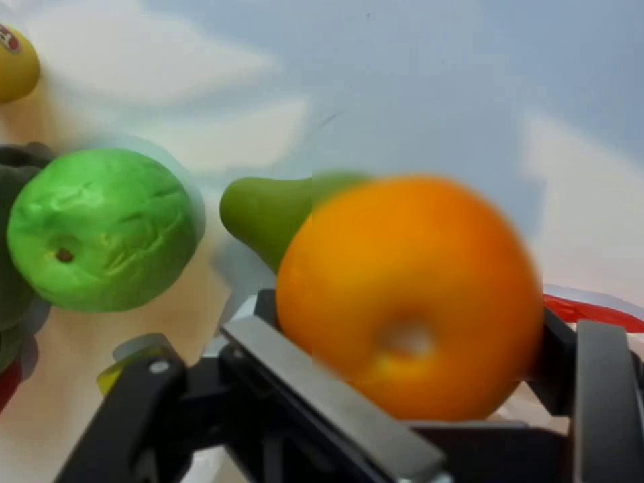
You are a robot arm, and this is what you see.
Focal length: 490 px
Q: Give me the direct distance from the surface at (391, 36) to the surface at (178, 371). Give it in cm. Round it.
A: 18cm
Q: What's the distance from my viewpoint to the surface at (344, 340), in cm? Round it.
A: 13cm
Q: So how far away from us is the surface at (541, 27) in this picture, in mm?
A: 221mm
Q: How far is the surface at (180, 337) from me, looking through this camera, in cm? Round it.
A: 29cm
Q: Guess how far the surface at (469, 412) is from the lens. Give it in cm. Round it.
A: 13cm
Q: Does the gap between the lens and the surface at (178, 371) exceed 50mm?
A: yes
